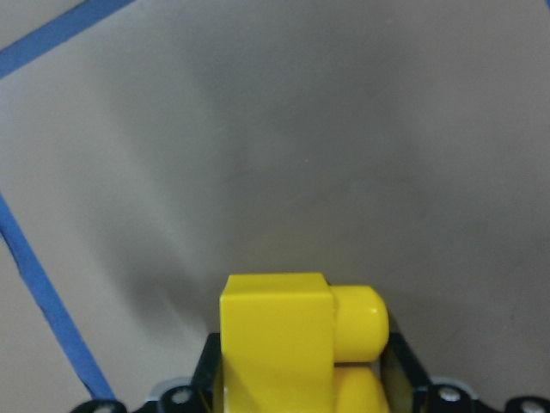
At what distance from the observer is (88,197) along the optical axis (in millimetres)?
182

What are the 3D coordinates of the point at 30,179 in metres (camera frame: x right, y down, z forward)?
(-0.113, -0.012, 0.181)

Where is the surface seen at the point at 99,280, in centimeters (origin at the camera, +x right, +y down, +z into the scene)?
(-8.4, 3.5, 18.5)

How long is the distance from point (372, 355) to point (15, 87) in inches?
7.42

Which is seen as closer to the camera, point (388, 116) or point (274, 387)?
point (274, 387)

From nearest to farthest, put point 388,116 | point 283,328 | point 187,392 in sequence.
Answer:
point 187,392
point 283,328
point 388,116

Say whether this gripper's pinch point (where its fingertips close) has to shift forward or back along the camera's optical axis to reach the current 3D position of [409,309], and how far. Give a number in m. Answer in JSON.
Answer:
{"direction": "forward", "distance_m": 0.020}

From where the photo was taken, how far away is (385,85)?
0.172 metres

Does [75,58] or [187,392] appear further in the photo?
[75,58]

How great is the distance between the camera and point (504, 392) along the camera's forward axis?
18.2 cm

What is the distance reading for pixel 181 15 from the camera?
17.2cm

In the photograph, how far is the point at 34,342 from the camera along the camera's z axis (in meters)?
0.188

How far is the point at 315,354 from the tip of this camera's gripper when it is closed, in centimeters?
2.5

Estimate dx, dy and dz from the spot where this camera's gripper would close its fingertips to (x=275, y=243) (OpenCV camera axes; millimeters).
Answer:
(-13, -42, 20)

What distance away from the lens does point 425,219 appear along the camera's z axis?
0.177 m

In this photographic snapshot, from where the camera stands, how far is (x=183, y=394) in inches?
4.30

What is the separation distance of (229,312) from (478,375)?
0.125m

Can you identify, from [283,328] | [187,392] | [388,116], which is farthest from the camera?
[388,116]

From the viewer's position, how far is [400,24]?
170 mm

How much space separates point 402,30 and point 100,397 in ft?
0.709

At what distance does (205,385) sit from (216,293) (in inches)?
2.68

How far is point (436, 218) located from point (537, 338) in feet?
0.237

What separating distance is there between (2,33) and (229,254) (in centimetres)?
13.9

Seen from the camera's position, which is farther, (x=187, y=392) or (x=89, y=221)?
(x=89, y=221)

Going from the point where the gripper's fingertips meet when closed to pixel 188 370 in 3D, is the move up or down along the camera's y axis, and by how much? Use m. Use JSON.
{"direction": "down", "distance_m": 0.019}

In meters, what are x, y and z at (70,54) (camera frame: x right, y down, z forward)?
(-0.092, -0.067, 0.175)

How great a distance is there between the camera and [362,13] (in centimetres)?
17.0
